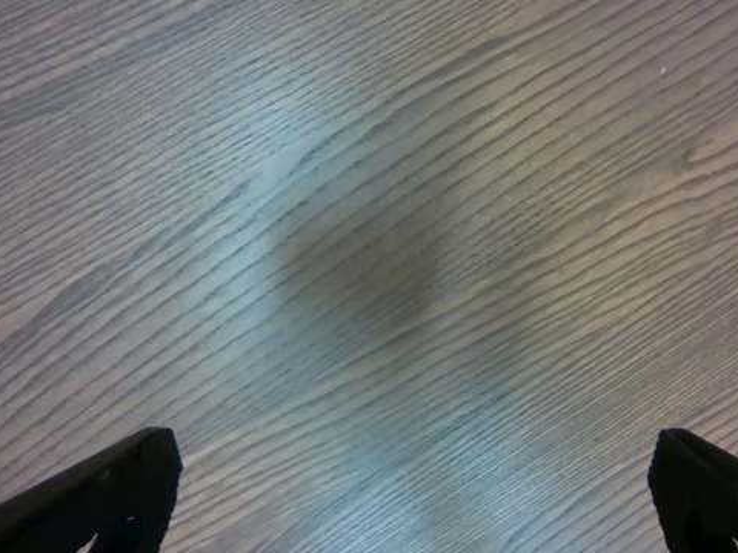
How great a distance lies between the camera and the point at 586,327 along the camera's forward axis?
31.1 cm

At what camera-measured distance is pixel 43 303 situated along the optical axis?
0.29 meters

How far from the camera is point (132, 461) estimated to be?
0.09m

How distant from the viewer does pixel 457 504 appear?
0.32 meters

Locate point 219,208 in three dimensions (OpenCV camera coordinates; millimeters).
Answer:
(-83, -38, 285)

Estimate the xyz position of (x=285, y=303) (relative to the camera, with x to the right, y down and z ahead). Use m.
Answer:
(-0.048, 0.016, 0.295)

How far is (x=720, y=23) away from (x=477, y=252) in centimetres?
20.6

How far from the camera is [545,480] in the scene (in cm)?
32.5

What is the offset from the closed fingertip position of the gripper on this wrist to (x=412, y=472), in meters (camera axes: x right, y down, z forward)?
(0.021, 0.091, 0.222)

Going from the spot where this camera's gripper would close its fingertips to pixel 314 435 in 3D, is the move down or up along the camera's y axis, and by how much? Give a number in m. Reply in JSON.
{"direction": "down", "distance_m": 0.063}

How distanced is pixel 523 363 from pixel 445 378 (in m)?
0.05

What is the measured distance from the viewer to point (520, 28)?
280 millimetres

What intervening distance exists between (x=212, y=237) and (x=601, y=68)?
9.78 inches

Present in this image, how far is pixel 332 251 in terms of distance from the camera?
0.29 m

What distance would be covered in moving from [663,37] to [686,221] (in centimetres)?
11.4

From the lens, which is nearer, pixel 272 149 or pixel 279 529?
pixel 272 149

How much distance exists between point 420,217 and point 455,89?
0.249 ft

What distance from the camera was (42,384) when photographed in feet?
0.96

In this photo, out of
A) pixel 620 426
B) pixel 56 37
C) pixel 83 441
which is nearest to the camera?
pixel 56 37

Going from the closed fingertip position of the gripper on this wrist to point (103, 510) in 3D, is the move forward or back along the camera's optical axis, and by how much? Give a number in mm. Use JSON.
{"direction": "back", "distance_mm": 17}

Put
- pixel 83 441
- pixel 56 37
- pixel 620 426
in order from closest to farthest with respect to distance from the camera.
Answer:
pixel 56 37 → pixel 83 441 → pixel 620 426

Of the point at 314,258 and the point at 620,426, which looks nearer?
the point at 314,258

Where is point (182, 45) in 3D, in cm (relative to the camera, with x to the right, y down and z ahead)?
(-9.9, -12.3, 27.1)

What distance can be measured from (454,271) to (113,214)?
19.4 cm

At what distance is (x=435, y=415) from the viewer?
12.29 inches

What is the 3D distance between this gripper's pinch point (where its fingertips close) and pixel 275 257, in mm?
210
